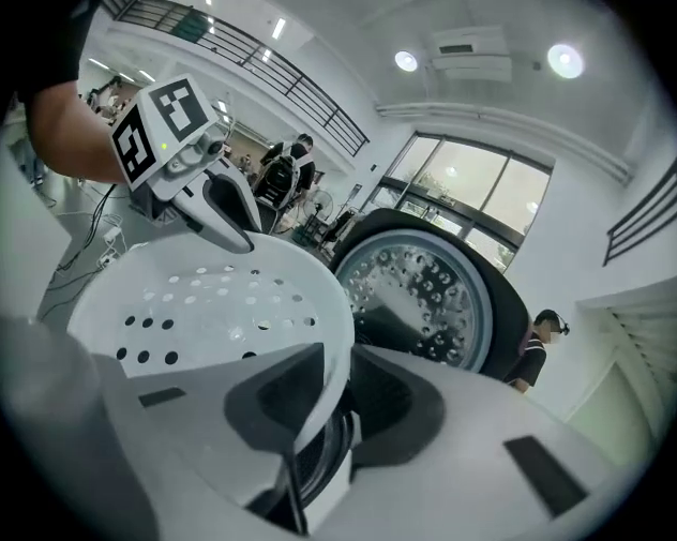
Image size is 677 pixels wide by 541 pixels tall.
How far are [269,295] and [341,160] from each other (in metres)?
5.090

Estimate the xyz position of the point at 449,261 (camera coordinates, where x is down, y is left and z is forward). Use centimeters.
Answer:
(-0.9, -12.4, 16.0)

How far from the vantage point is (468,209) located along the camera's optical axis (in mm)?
2387

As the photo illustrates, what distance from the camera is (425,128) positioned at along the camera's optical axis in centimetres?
304.3

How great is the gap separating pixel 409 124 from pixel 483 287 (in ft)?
17.663

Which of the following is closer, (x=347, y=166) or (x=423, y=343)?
(x=423, y=343)

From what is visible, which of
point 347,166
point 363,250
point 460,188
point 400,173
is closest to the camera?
point 363,250

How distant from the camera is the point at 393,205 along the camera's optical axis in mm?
3592

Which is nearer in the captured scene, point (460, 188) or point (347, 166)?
point (460, 188)

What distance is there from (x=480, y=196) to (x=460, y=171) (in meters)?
0.774

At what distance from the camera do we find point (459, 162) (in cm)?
261.2

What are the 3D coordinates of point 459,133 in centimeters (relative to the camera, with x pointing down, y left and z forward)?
(-313.2, -275.9, 246.1)

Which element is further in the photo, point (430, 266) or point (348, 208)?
point (348, 208)

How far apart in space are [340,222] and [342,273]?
3567 millimetres

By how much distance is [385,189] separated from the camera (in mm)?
3854

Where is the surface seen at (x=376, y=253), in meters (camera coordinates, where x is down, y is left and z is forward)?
(-0.025, -0.055, 0.228)

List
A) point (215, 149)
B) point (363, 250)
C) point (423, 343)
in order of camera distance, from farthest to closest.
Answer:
point (363, 250) → point (423, 343) → point (215, 149)

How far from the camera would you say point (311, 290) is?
0.170 meters

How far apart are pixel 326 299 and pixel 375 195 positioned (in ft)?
14.784

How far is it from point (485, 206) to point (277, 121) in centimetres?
490.1

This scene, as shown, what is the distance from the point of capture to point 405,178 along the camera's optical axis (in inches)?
137.43

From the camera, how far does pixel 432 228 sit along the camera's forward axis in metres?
0.174

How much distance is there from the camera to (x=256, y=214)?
0.197 metres
